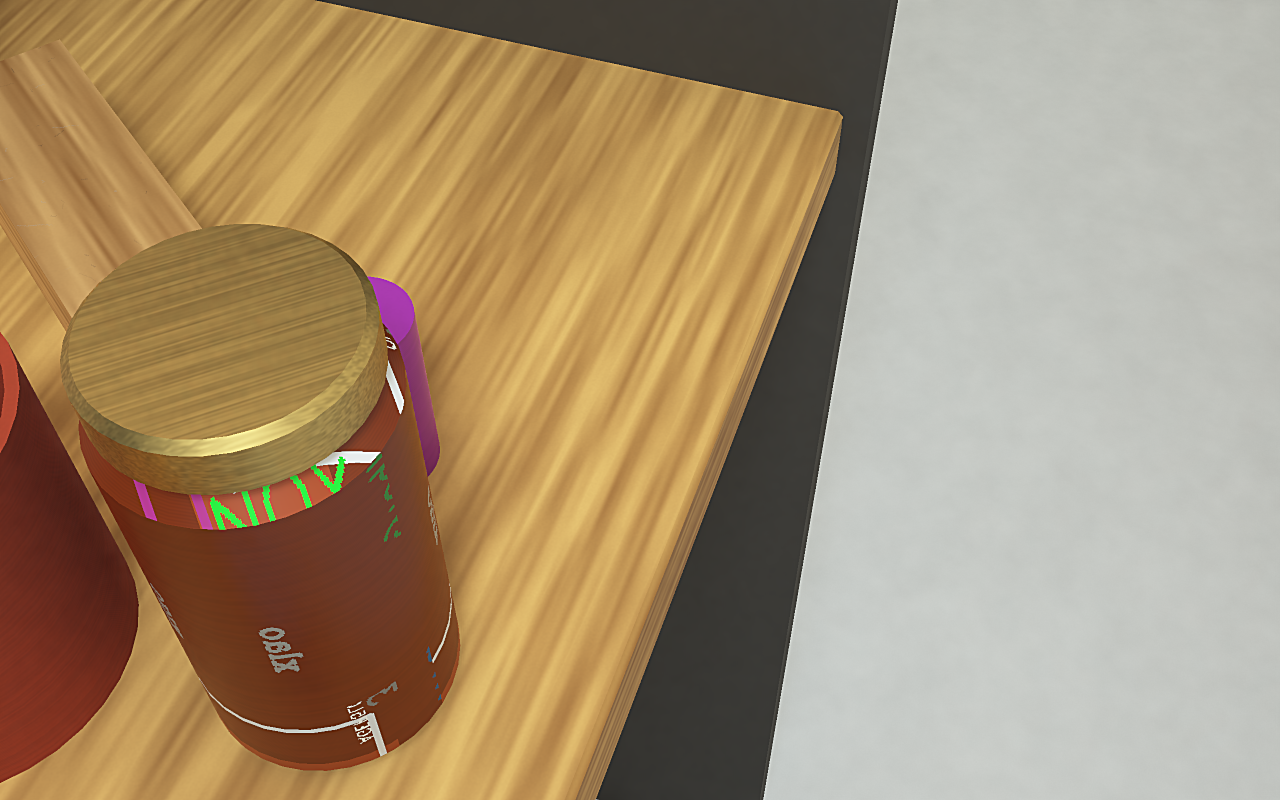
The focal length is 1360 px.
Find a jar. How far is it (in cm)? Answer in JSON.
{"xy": [271, 486], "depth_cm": 23.9}
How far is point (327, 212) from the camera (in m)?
0.445
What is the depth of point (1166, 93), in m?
1.560
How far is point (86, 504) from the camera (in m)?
0.319
